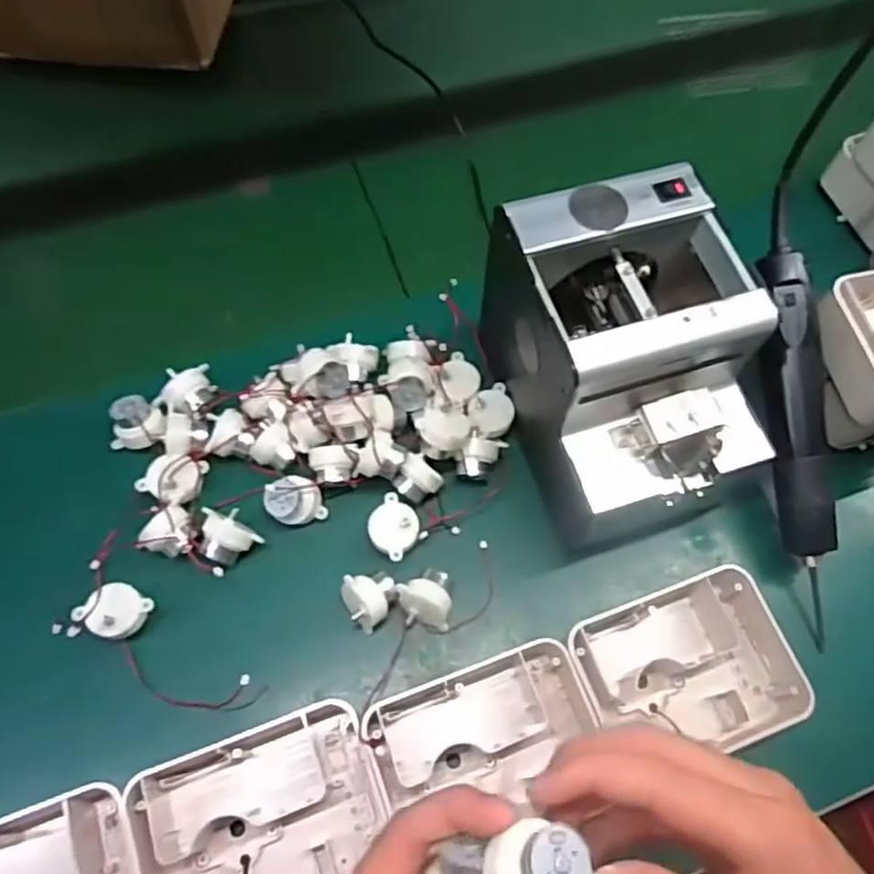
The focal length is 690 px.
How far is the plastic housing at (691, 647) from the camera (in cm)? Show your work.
Edge pixels: (598, 715), (785, 636)
Actual size ≈ 12.4 cm
Size in the image = √((785 − 598)² + (715 − 636)²) = 203 px
Distance = focal length × actual size ÷ size in the image = 690 × 12.4 ÷ 203 = 42.1 cm
